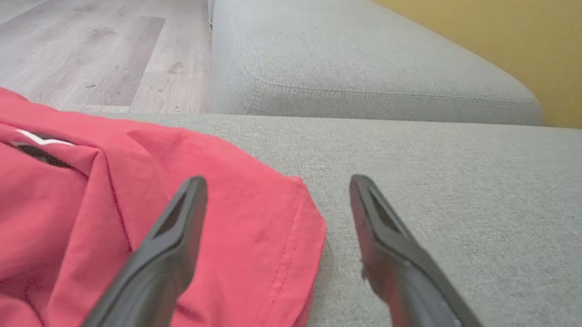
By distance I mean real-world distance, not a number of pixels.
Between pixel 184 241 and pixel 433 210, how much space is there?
185mm

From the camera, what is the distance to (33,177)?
0.14 meters

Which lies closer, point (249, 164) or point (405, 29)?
point (249, 164)

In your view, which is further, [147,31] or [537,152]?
[147,31]

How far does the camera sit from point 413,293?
0.07m

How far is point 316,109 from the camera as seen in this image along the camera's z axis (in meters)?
0.53

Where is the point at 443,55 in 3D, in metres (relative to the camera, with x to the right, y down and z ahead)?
(0.278, -0.198, 0.663)

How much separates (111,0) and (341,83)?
226.8 centimetres

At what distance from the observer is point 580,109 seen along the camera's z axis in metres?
0.64

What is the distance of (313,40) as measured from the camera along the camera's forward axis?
628mm

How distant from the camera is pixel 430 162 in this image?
11.14 inches

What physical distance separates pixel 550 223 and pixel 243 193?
0.20 meters

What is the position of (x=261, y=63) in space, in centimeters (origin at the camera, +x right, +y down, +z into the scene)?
(-4.6, -15.6, 55.8)

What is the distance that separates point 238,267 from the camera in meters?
0.16

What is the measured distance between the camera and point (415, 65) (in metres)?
0.61

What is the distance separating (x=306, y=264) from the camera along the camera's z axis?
15.9cm

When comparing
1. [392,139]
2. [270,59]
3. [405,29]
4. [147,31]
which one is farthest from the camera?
[147,31]

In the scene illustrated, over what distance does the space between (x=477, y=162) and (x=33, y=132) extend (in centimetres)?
29.9

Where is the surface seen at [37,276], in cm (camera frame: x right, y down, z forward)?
(-9.4, 4.2, 12.8)

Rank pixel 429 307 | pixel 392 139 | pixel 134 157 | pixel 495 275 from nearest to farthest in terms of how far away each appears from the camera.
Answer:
pixel 429 307 < pixel 134 157 < pixel 495 275 < pixel 392 139

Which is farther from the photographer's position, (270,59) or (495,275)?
(270,59)

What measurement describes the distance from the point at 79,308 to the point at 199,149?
0.316ft

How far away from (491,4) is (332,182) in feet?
2.70
